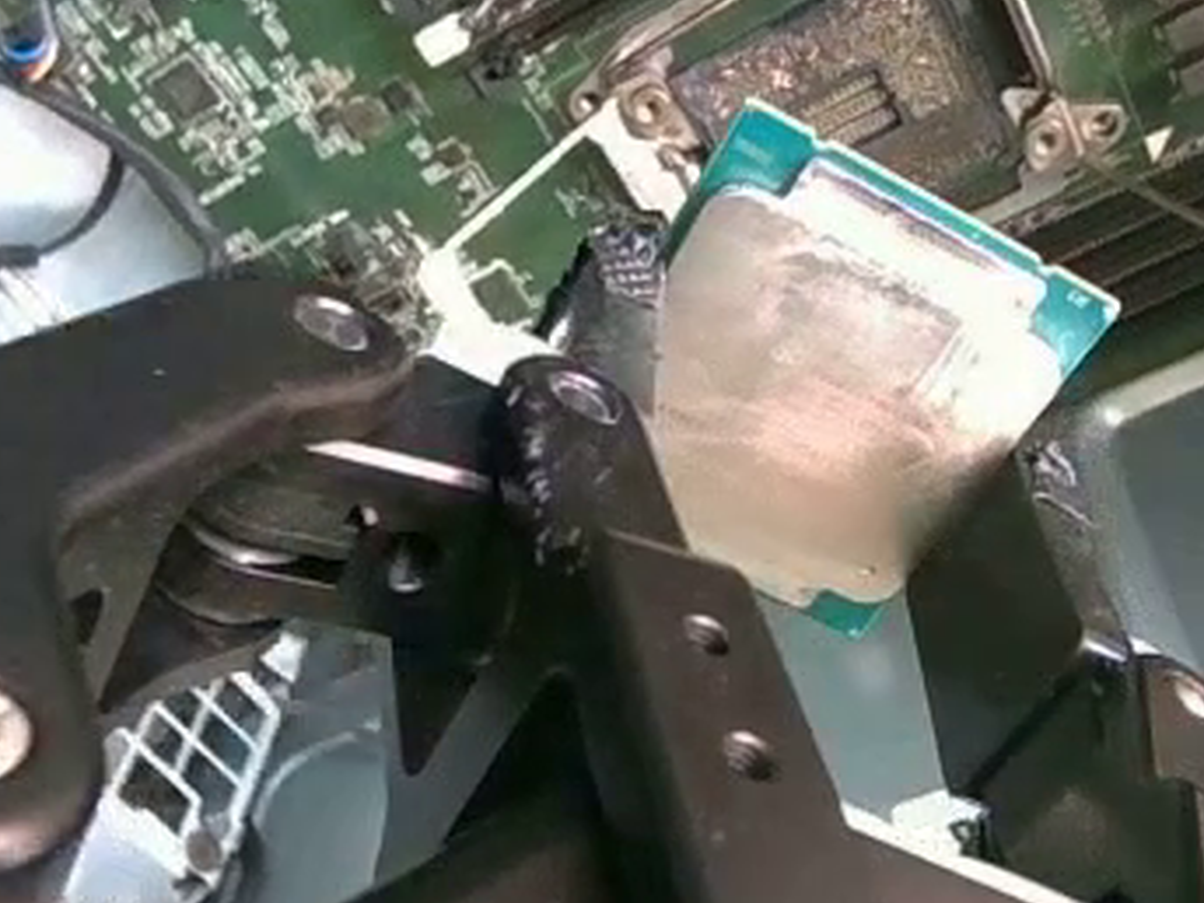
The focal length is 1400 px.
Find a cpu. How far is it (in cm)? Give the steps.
Pixel: (852, 383)
Endpoints: (664, 287), (986, 471)
Size in pixels = sqrt((986 - 664)^2 + (471 - 287)^2) = 371 px
Actual size: about 4.0 cm
Depth = focal length * actual size / size in pixels = 1400 * 4.0 / 371 = 15.1 cm
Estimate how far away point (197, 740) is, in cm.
34.3
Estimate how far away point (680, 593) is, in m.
0.090
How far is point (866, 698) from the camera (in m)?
0.301
